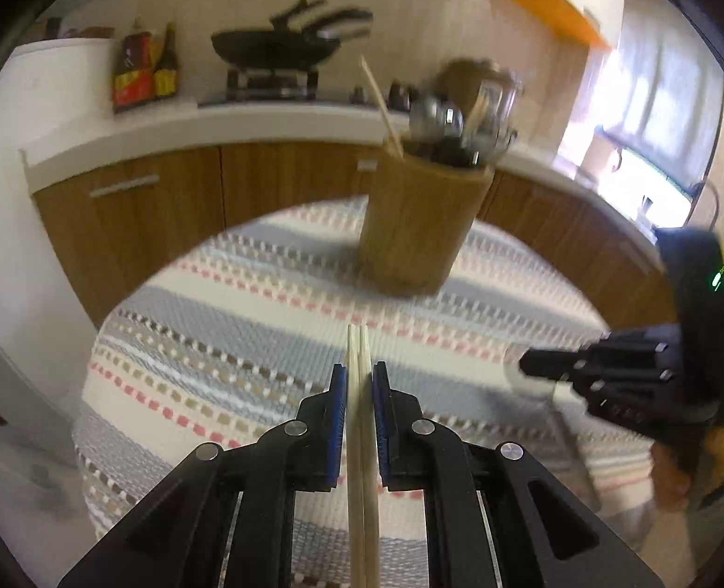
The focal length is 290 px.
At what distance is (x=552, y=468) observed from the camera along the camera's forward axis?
0.162 meters

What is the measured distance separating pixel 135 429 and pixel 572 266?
117.7cm

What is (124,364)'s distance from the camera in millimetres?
158

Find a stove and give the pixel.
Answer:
(272, 93)

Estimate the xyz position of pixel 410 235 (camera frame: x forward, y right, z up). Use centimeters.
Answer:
(21.9, 3.8, 4.6)

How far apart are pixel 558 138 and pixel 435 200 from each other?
1.429 metres

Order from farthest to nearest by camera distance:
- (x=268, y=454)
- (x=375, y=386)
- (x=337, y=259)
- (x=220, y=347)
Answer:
(x=337, y=259), (x=220, y=347), (x=375, y=386), (x=268, y=454)

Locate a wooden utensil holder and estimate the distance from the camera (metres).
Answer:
(419, 226), 0.212 metres

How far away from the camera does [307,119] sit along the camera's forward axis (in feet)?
1.226

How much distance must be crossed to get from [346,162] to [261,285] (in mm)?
317

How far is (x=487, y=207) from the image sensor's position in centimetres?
65.3

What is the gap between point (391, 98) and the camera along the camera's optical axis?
0.664 metres

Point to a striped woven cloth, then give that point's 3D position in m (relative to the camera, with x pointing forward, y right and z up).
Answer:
(231, 330), at (0.203, -0.100, -0.027)

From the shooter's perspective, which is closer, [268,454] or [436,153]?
[268,454]

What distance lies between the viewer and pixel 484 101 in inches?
8.00

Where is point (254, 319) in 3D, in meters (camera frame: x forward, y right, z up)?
(0.215, -0.085, -0.020)

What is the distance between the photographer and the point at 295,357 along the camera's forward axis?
0.655ft

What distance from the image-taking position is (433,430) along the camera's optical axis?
0.244ft

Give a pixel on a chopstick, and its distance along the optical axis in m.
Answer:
(383, 110), 0.188 m

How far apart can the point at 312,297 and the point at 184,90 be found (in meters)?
0.923

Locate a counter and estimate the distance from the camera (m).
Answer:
(174, 129), 0.302 m

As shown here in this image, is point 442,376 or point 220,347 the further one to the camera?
point 442,376
